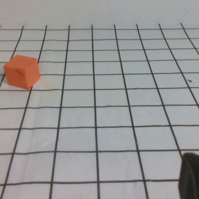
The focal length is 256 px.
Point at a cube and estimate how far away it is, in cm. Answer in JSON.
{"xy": [22, 72], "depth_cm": 31.7}
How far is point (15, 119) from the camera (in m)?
0.294
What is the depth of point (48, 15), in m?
0.444
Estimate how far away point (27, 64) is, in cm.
32.4
